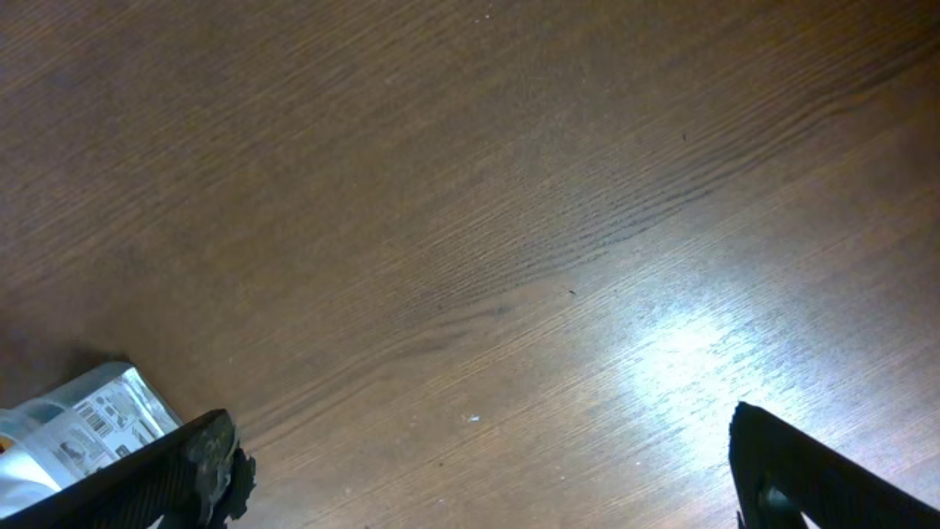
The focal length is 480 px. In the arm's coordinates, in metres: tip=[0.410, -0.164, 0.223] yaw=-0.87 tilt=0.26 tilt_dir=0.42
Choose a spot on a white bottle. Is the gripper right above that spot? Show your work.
White bottle: at (80, 426)
Going straight down, the gripper lands at: (442, 253)
Gap right in the image ≈ -0.197 m
Gap up in the image ≈ -0.083 m
Image right, in the arm's axes = (cos(yaw), sin(yaw)) = (cos(-0.87), sin(-0.87)) = (0.645, -0.764)
Image up, in the arm's axes = (-sin(yaw), cos(yaw)) = (0.764, 0.645)
Move = gap right × image right + gap up × image up = -0.197 × (0.645, -0.764) + (-0.083) × (0.764, 0.645) = (-0.190, 0.097) m
Target = tip + move = (0.410, -0.164) + (-0.190, 0.097) = (0.220, -0.067) m
Distance to move = √((-0.190)² + 0.097²) = 0.213 m
Lined up (within 0.02 m)? 0.213 ≥ 0.02, so no
